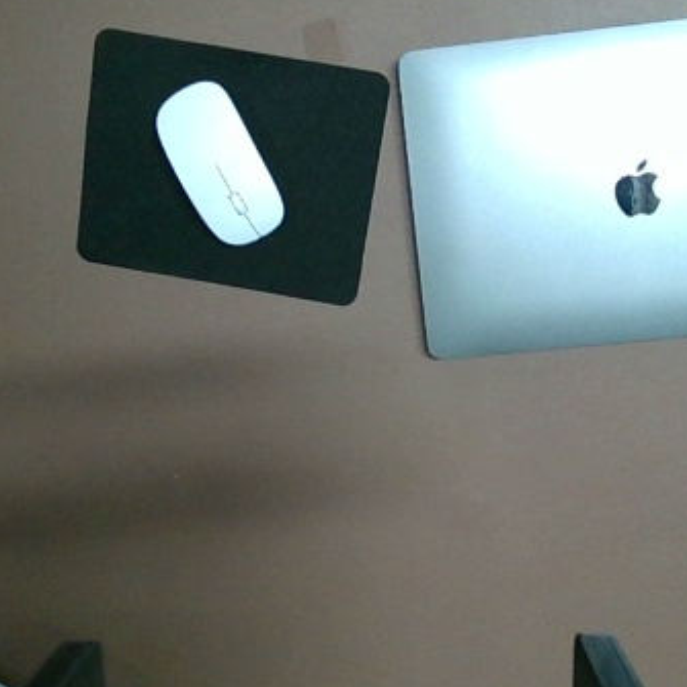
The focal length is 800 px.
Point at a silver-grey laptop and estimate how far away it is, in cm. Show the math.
Position in the image: (644, 181)
Edge pixels: (628, 26), (659, 337)
Span in pixels = √((659 − 628)² + (337 − 26)²) = 313 px
Actual span ≈ 20.9 cm
Depth = focal length × actual span / span in pixels = 800 × 20.9 / 313 = 53.4 cm
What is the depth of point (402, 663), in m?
0.63
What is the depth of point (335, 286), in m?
0.57
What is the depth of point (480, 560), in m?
0.61
